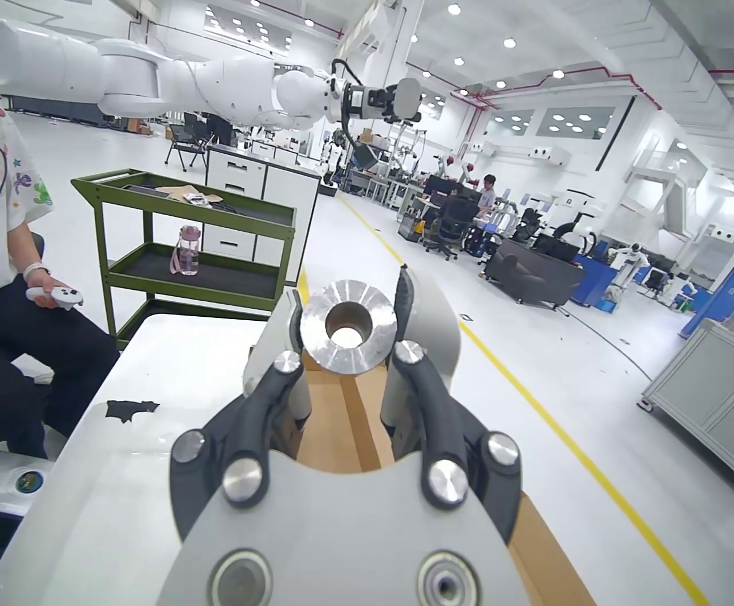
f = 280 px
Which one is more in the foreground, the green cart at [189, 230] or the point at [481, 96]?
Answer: the green cart at [189, 230]
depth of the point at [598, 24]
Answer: 9.6 feet
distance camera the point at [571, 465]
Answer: 4.3 feet
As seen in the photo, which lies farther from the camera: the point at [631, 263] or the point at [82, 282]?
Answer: the point at [631, 263]
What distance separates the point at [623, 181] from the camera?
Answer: 14.5 feet
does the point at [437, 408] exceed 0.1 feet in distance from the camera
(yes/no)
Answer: yes
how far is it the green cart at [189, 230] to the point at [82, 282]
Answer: 3.4 feet
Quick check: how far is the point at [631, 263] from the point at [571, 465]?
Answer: 15.5 feet
